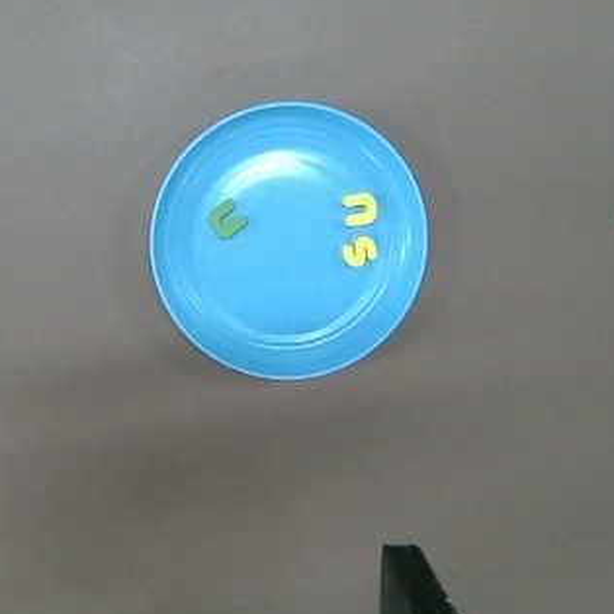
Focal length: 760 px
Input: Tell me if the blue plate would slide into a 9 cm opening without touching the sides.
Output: No
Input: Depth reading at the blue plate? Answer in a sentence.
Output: The camera's distance to the blue plate comes out to 55.4 cm.
